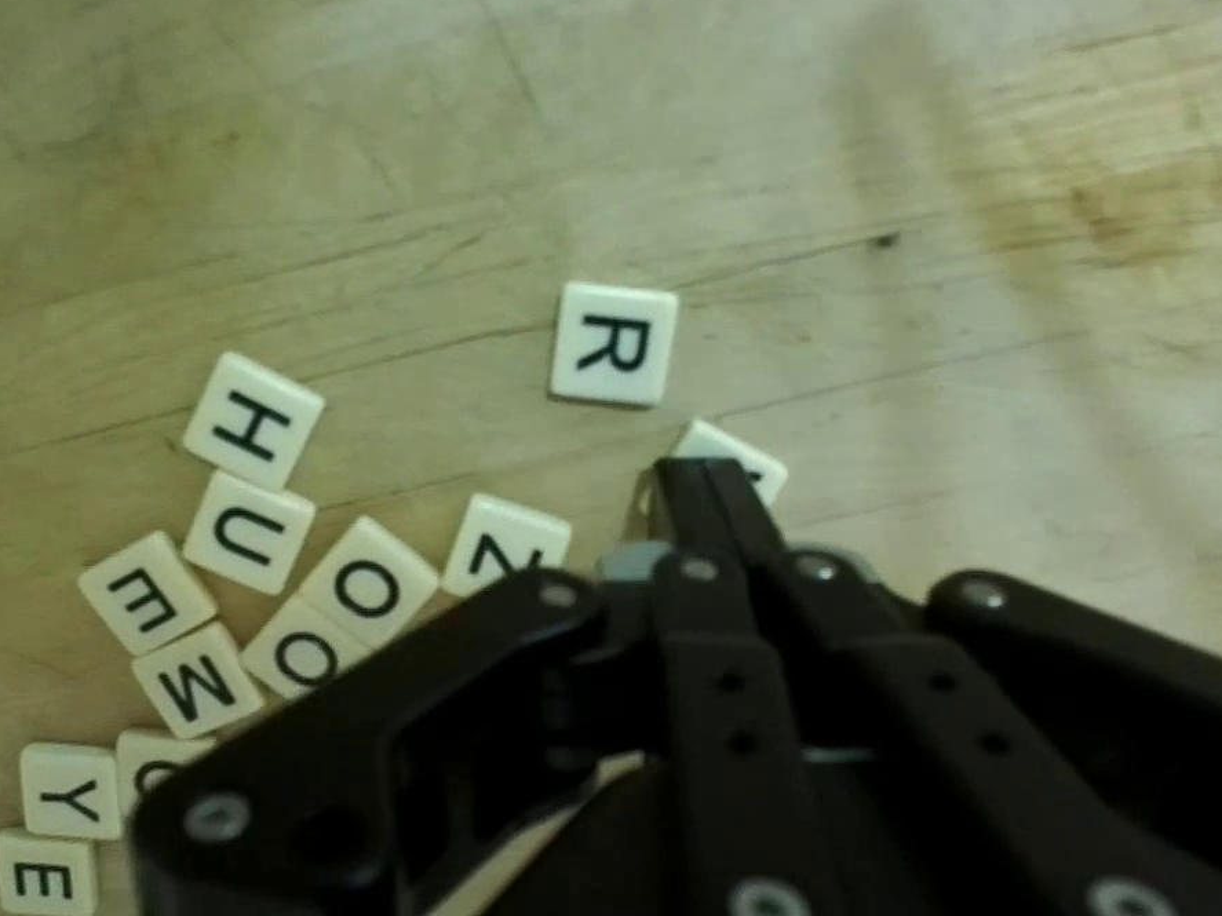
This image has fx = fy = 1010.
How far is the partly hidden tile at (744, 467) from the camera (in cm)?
17.9
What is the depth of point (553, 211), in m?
0.162
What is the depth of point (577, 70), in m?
0.155
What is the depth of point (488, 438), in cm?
17.4
